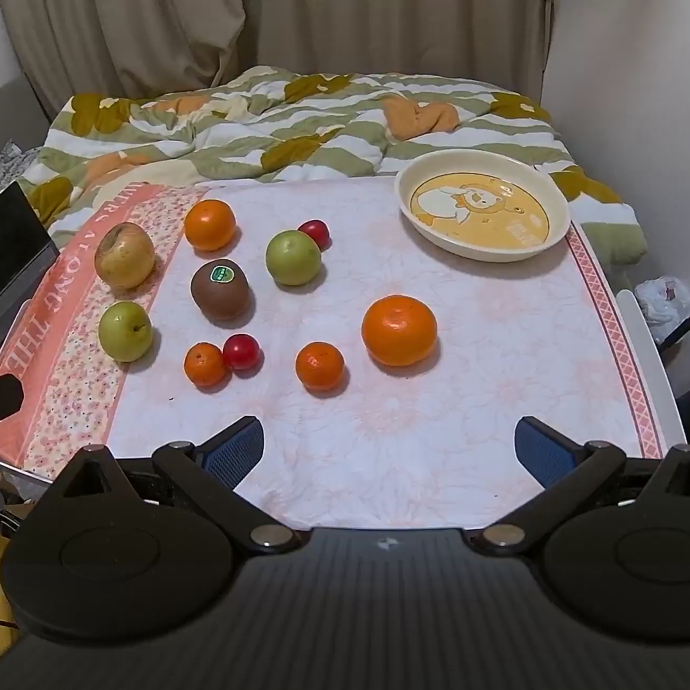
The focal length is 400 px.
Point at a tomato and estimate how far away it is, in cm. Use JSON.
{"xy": [240, 351], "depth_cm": 30.1}
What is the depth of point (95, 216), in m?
0.444
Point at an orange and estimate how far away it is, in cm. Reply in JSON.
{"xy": [399, 327], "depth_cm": 29.7}
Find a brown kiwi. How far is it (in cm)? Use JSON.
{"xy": [220, 283], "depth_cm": 32.6}
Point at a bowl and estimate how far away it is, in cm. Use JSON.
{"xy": [482, 204], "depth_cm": 44.7}
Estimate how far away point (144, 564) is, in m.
0.043
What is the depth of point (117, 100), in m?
0.894
